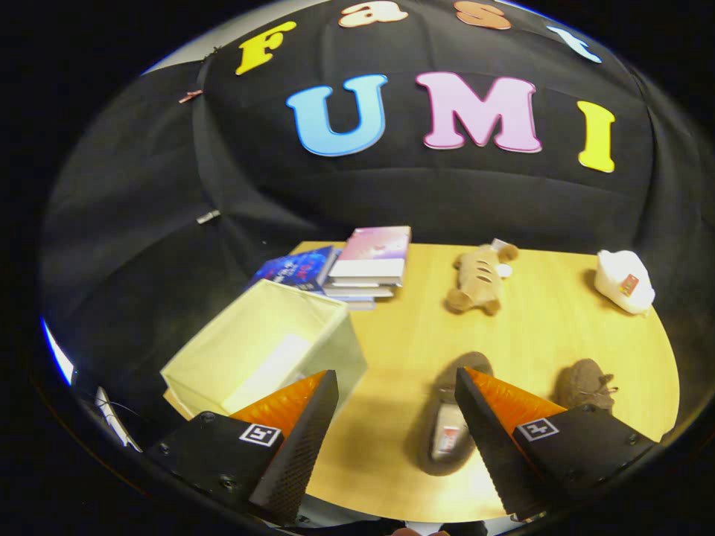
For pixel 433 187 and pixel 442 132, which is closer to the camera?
pixel 442 132

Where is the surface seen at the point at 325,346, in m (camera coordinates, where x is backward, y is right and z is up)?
(-0.281, -0.041, -0.108)

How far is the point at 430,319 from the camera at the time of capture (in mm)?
481

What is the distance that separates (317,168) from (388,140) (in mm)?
268

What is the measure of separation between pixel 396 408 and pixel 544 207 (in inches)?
29.83

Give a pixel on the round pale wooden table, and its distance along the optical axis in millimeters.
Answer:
(547,327), 367 millimeters

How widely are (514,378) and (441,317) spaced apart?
21.2 cm

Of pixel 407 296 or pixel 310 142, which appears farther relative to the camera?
pixel 310 142

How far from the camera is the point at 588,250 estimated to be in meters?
0.586

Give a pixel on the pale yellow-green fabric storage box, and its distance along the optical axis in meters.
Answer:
[264, 346], 0.452 meters

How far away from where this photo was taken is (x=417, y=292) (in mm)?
563

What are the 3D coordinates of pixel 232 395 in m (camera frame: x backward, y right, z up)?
(-0.377, -0.266, -0.281)

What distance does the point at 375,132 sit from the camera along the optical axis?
0.622 m

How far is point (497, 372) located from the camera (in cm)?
33.1

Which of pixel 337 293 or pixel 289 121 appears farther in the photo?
pixel 289 121

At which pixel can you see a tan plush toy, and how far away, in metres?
(479, 279), 0.459 metres

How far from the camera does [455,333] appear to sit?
0.433 metres

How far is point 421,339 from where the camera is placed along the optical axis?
444mm

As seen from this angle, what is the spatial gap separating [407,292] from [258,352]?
370 mm

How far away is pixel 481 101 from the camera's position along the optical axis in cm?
45.1
